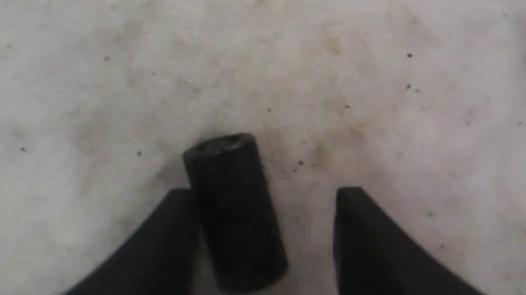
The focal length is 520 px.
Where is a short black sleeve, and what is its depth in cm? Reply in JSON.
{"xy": [234, 210], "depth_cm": 11.5}
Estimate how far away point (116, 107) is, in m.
0.126
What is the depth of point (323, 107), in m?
0.136
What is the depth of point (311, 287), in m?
0.136
